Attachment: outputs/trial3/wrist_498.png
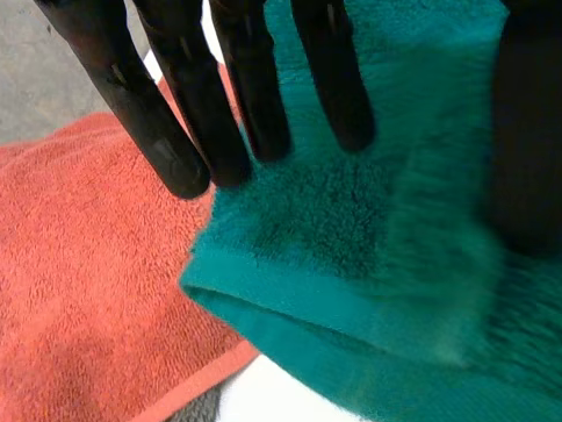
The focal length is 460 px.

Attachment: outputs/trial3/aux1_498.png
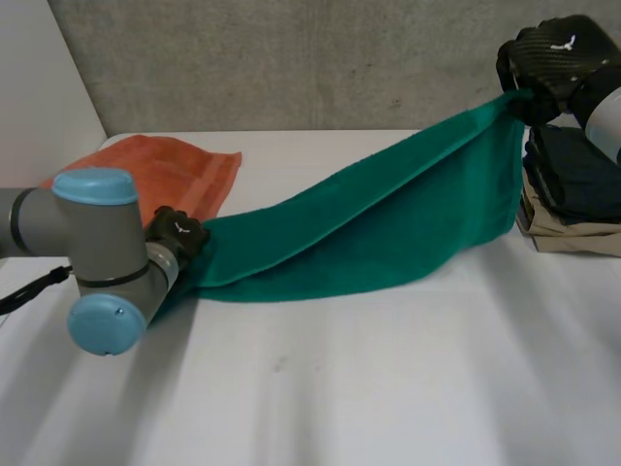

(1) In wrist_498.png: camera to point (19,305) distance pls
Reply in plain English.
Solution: Depth: 26.4cm.
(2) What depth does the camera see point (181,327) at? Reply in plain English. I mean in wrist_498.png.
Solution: Looks like 21.9cm.
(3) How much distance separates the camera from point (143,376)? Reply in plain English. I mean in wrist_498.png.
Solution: That's 21.7cm.
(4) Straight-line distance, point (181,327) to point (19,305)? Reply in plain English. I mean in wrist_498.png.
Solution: ~10.9cm
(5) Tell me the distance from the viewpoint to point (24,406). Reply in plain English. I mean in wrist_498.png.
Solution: The camera is 22.8cm from point (24,406).
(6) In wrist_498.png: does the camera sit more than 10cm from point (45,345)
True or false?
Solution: true
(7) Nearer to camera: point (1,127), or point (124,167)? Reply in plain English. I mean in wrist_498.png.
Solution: Going with point (124,167).
